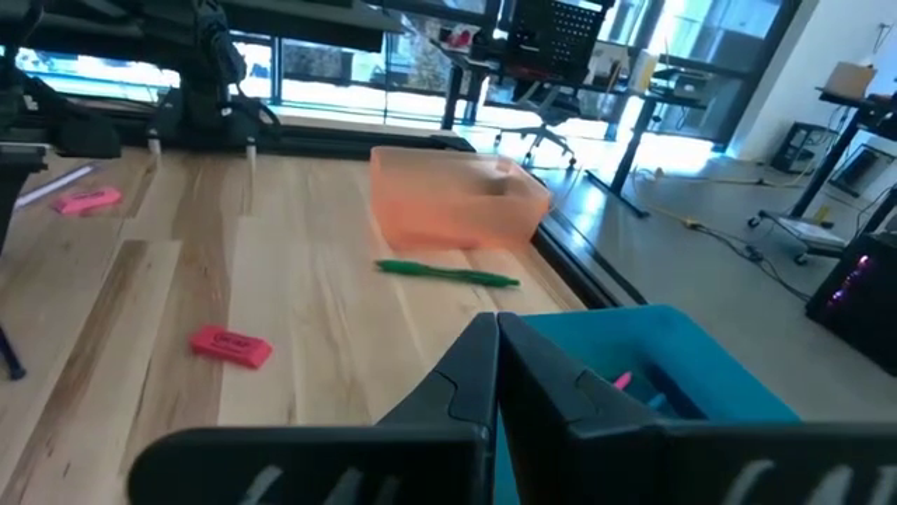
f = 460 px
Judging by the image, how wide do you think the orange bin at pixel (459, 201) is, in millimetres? 192 millimetres
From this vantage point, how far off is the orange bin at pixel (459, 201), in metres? 0.457 metres
